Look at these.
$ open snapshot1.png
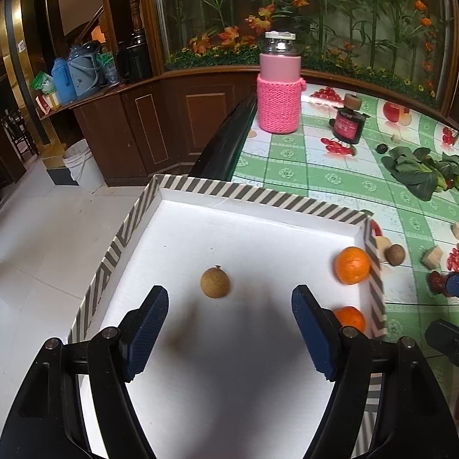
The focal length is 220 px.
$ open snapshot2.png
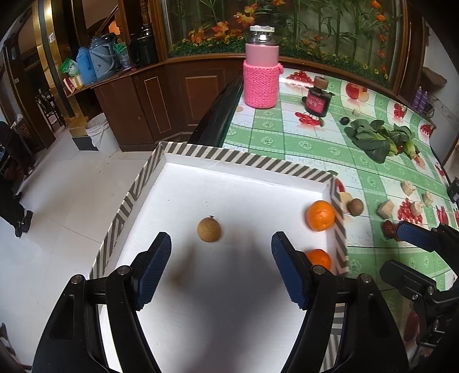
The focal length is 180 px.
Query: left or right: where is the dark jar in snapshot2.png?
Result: right
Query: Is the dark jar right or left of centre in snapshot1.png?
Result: right
